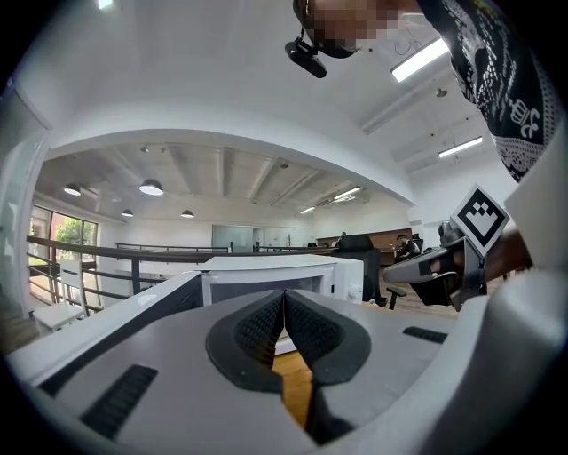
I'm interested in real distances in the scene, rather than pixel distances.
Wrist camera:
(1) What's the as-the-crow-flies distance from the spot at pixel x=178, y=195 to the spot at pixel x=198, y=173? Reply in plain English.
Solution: They're about 1.60m apart.
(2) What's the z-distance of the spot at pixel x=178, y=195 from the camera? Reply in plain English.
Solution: It's 4.45m away.
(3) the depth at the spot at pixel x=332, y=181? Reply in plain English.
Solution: Approximately 4.51m.
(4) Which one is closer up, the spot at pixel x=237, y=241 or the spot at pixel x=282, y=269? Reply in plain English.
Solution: The spot at pixel x=282, y=269, I think.
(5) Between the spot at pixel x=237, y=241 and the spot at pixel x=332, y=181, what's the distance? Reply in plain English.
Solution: Best guess: 4.38m.
